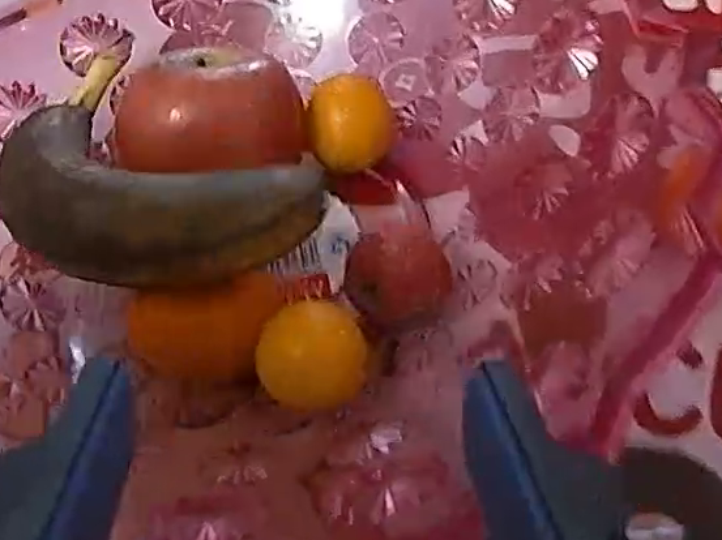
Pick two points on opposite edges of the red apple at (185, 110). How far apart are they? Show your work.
Physical span ≈ 6.5 cm
Endpoints: (113, 115), (305, 102)
Span in the image = √((305 − 113)² + (115 − 102)²) = 192 px
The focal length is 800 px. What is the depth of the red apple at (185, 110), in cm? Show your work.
Depth = focal length × physical span ÷ span in the image = 800 × 6.5 ÷ 192 = 27.1 cm
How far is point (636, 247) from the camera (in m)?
0.188
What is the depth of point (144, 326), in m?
0.227
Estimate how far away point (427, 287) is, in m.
0.227
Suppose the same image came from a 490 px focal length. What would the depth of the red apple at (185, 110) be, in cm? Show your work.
Depth = focal length × physical span ÷ span in the image = 490 × 6.5 ÷ 192 = 16.6 cm
